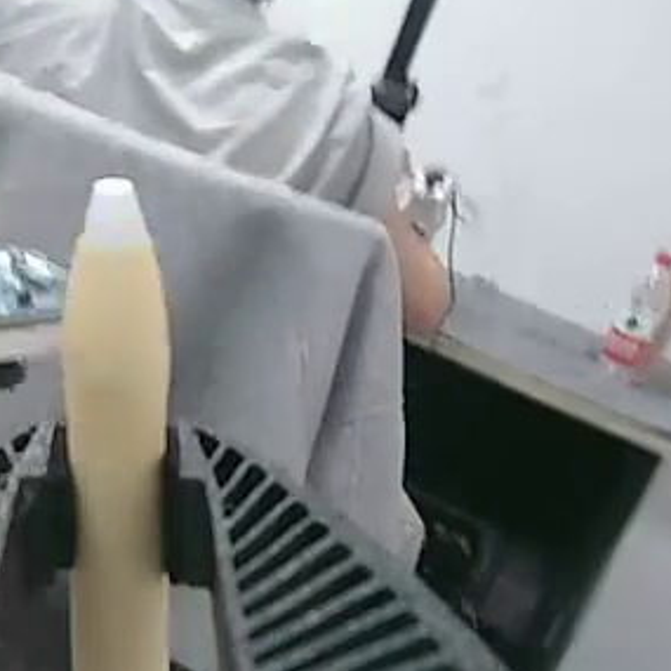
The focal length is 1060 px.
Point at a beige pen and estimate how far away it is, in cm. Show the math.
Location: (116, 344)
Opposite edges: (76, 507), (161, 507)
Span in the image = 161 - 76 = 85 px
Actual span: about 1.0 cm
Depth = focal length * actual span / span in the image = 1060 * 1.0 / 85 = 12.5 cm
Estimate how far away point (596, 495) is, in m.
1.471
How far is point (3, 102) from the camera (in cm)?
71.6
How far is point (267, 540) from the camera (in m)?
0.104
